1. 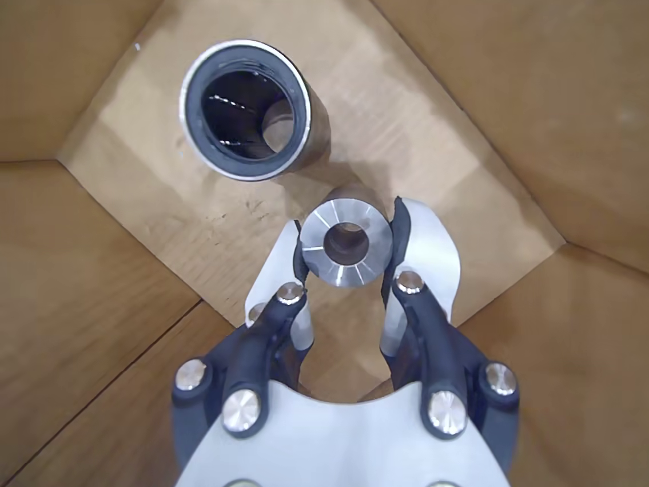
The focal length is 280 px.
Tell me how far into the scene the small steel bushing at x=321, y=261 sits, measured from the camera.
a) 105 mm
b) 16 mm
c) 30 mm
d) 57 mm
a
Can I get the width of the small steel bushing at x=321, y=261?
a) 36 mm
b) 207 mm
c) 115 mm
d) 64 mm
a
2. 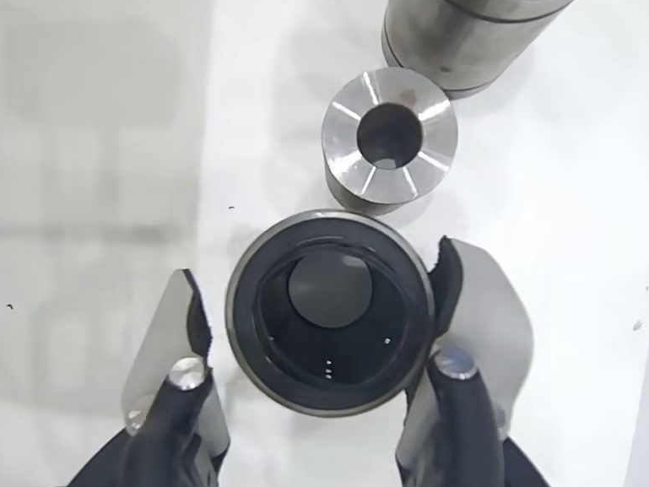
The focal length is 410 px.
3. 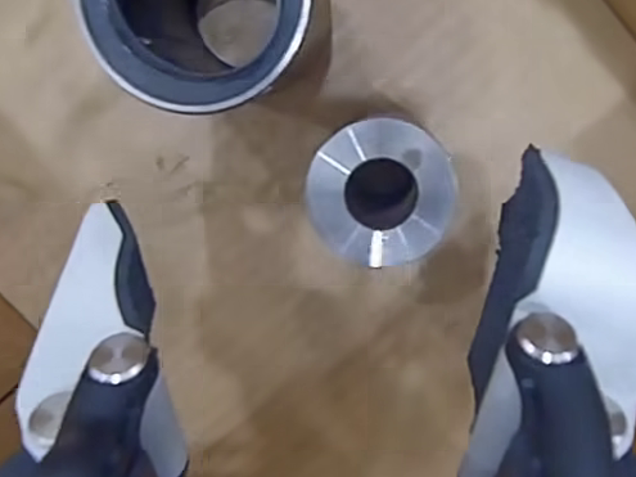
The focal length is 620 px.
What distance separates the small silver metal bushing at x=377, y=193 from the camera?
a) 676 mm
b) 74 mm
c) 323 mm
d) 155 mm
d
